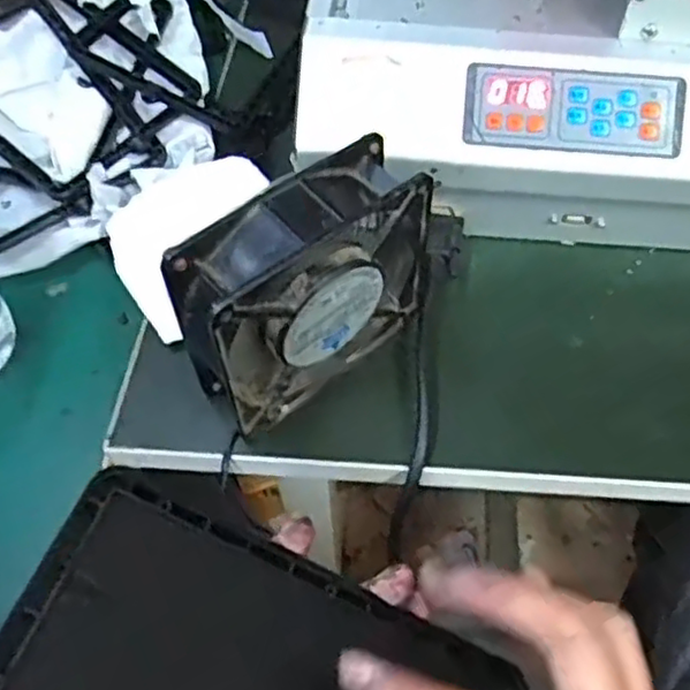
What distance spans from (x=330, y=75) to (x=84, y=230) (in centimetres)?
18.0

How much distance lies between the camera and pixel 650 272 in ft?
1.425

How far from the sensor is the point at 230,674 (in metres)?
0.232

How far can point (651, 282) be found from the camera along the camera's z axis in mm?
432

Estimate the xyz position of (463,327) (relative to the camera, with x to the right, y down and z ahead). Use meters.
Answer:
(0.069, -0.011, 0.426)

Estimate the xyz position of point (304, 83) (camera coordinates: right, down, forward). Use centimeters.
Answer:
(-2.1, -13.7, 37.6)

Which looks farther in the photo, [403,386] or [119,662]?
[403,386]

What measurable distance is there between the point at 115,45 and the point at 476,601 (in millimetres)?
432

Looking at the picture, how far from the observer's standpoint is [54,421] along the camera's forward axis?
1.363 ft

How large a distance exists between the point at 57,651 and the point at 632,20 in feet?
1.200

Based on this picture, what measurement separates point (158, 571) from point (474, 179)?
252 mm

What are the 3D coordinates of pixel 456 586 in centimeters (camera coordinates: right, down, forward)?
(3.6, 7.5, 24.1)

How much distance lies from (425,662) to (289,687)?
0.157 feet

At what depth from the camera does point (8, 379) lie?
1.397 ft

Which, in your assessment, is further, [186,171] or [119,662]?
[186,171]

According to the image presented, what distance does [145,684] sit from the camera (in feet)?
0.726

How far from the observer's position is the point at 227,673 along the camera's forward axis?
232mm

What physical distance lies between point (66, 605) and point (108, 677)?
0.073ft

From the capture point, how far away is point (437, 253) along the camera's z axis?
1.360 feet

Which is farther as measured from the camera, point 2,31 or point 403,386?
point 2,31

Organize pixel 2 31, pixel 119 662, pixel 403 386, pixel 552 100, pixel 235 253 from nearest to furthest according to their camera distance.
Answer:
pixel 119 662
pixel 235 253
pixel 552 100
pixel 403 386
pixel 2 31

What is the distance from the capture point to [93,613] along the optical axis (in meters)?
0.220

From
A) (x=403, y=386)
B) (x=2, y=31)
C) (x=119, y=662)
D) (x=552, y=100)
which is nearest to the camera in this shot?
(x=119, y=662)
